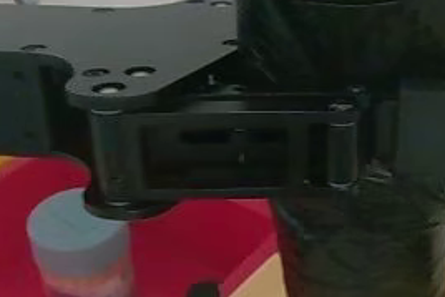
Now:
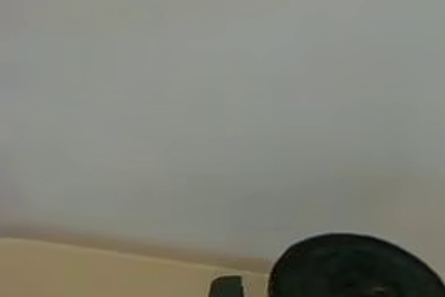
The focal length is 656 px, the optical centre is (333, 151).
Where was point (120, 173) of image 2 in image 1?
out of view
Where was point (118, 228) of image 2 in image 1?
out of view
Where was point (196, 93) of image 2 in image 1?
out of view
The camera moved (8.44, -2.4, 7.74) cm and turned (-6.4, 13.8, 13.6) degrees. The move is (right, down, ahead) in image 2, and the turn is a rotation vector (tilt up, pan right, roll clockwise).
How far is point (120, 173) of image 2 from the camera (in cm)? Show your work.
In image 1: out of view, so can't triangulate
Estimated depth ~ 27.5 cm
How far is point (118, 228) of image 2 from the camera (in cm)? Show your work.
In image 1: out of view, so can't triangulate
Estimated depth ~ 29.7 cm
